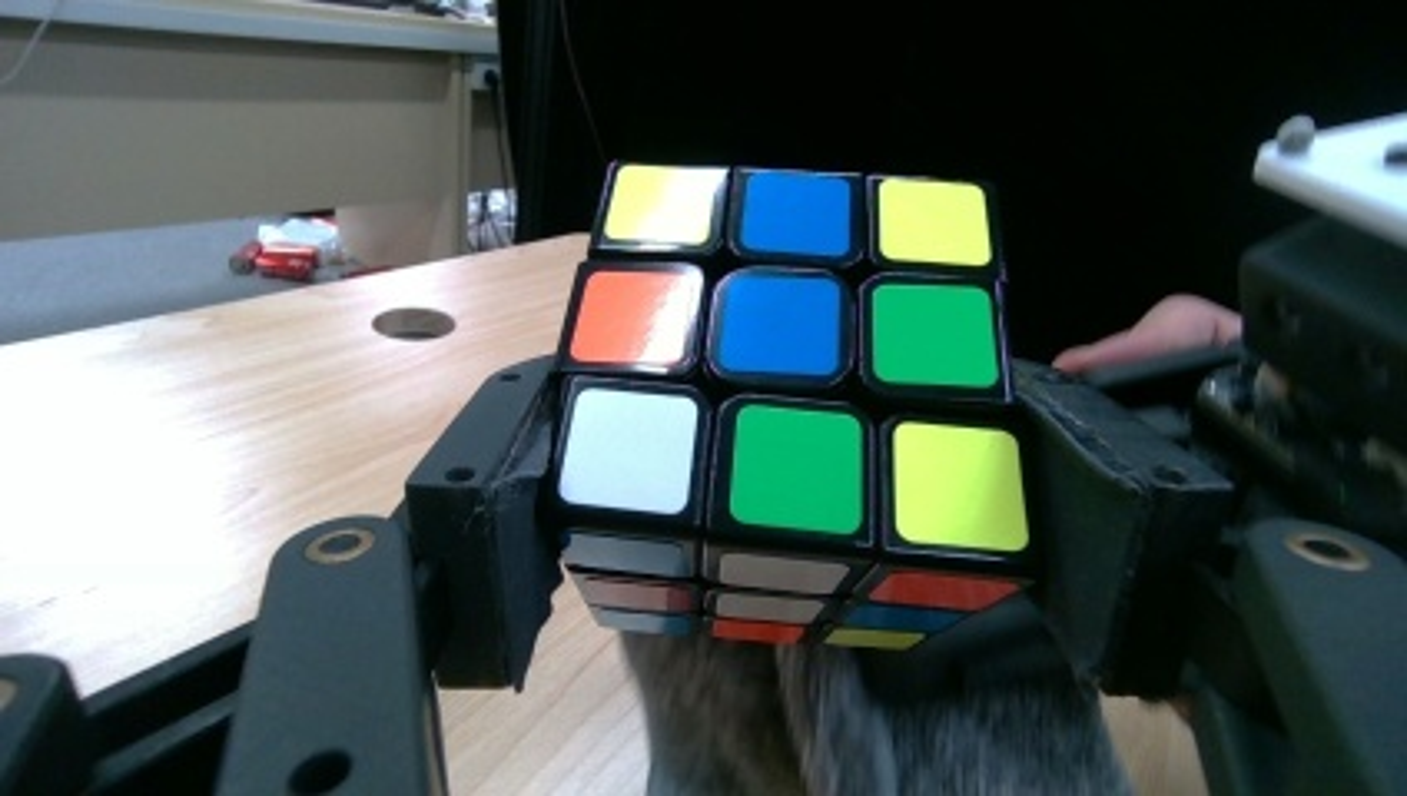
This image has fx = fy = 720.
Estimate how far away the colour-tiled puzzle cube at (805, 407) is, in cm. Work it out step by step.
Real size ≈ 5.6 cm
Endpoints: (562, 394), (1016, 419)
Apparent size = √((1016 − 562)² + (419 − 394)²) = 455 px
Depth = focal length × real size / apparent size = 720 × 5.6 / 455 = 8.9 cm
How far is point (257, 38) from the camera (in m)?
1.355
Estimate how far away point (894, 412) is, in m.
0.088
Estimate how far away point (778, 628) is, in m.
0.116
